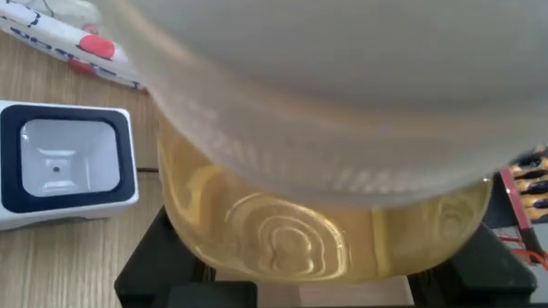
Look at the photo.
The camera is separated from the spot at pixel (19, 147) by 22.2 cm.
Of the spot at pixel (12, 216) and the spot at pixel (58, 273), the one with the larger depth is the spot at pixel (58, 273).
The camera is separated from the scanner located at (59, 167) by 23.5 cm.
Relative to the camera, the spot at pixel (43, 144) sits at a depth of 23.3 cm.
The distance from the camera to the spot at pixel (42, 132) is 23.5 cm.
